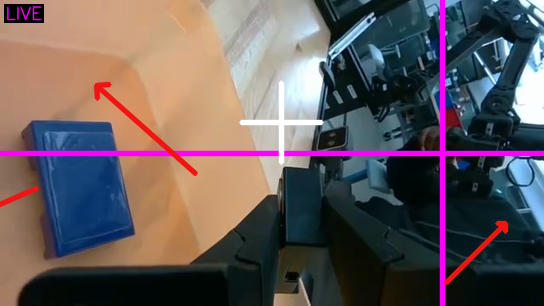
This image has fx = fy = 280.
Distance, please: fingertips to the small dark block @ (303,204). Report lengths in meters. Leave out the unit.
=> 0.011
